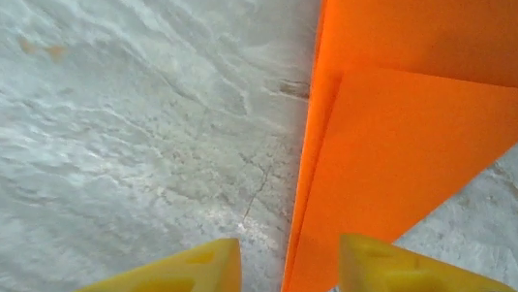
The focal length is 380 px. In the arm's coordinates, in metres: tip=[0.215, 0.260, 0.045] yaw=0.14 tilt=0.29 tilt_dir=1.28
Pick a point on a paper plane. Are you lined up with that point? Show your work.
Paper plane: pixel (440, 72)
Where the gripper would land: (277, 201)
Offset right in the image ~ 0.051 m
Offset up in the image ~ 0.041 m
Image right, in the arm's axes = (cos(yaw), sin(yaw)) = (cos(0.14), sin(0.14)) = (0.990, 0.140)
Image up, in the arm's axes = (-sin(yaw), cos(yaw)) = (-0.140, 0.990)
Move = offset right * image right + offset up * image up = 0.051 * (0.990, 0.140) + 0.041 * (-0.140, 0.990) = (0.045, 0.048) m
Target = tip + move = (0.215, 0.260) + (0.045, 0.048) = (0.260, 0.308) m
Distance to move = sqrt(0.045**2 + 0.048**2) = 0.066 m
Lined up (within 0.02 m)? 0.066 >= 0.02, so no
